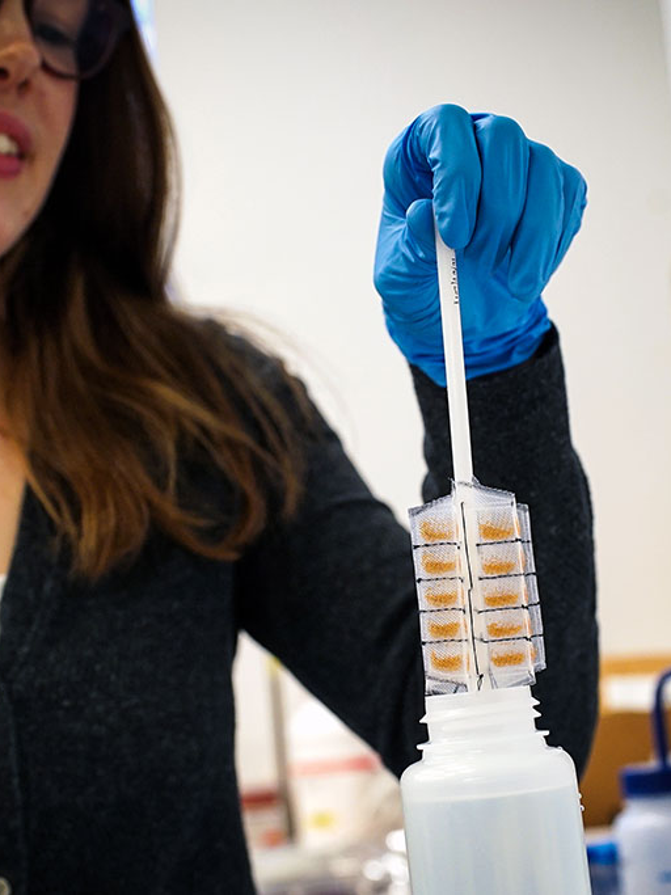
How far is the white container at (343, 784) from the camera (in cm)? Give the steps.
Opposite edges: (316, 701), (316, 851)
Physical span ≈ 25.0 cm
Span in pixels = 851 − 701 = 150 px
Focal length ≈ 1360 px
Depth = focal length × physical span / span in pixels = 1360 × 25.0 / 150 = 226.7 cm
